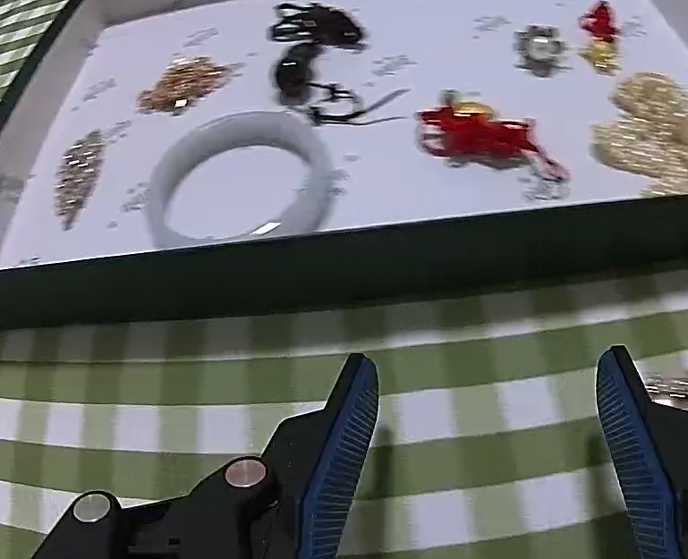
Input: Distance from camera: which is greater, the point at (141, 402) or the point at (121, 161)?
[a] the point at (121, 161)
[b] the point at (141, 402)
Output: [a]
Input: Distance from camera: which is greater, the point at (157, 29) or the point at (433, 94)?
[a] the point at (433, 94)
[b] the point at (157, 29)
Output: [b]
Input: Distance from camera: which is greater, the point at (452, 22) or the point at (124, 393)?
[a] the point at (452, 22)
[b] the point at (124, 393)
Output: [a]
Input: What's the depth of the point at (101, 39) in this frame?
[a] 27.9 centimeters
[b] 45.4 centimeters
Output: [a]
